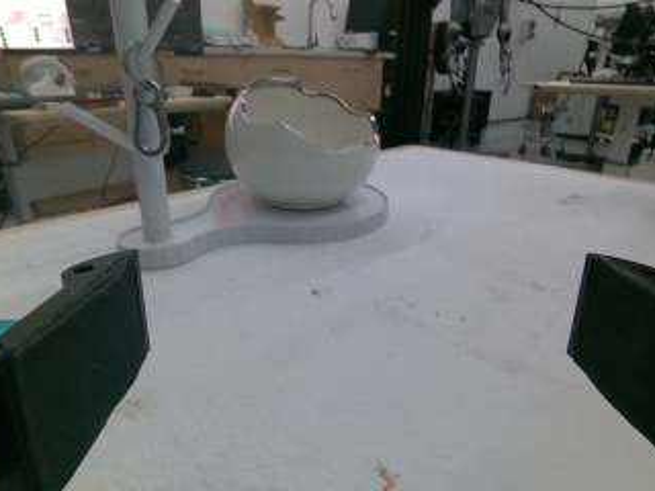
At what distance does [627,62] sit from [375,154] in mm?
2155

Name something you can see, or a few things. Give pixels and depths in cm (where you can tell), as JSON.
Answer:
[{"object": "metal ring", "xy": [150, 105]}, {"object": "bowl", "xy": [303, 144], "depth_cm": 33.9}]

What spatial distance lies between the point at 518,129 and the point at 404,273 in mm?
4963

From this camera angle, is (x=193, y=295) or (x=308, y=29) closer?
(x=193, y=295)

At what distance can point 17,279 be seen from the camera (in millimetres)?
289

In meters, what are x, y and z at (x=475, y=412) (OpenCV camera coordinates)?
(0.063, 0.071, 0.190)

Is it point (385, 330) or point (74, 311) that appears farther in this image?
point (385, 330)

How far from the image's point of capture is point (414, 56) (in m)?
1.59

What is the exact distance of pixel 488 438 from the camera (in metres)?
0.18

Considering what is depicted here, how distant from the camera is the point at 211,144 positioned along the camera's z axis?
224.9 cm

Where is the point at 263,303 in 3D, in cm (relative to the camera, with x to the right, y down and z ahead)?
(-3.9, 3.5, 26.8)

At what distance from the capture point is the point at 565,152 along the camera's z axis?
373.4cm

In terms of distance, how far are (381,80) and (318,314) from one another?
3629 mm

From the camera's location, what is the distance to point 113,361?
0.07m

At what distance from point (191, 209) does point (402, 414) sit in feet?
0.95

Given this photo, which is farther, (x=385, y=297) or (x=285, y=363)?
(x=385, y=297)

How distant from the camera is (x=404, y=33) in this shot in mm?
1576

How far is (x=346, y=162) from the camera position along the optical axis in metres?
0.36
